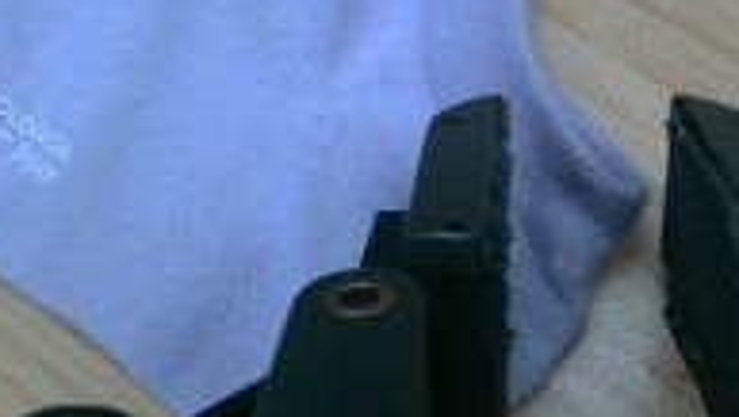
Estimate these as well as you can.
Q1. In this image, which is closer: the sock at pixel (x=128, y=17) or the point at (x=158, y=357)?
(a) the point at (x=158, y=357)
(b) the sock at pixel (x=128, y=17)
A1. (a) the point at (x=158, y=357)

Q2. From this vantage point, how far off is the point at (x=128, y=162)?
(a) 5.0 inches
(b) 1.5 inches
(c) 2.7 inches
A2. (a) 5.0 inches

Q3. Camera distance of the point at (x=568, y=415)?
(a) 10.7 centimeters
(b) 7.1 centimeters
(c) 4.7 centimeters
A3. (a) 10.7 centimeters

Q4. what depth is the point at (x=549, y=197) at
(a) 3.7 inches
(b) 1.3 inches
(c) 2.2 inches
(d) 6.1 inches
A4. (a) 3.7 inches

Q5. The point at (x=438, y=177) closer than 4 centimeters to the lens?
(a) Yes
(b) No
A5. (b) No

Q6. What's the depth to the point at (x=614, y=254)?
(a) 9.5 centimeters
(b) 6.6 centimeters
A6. (a) 9.5 centimeters

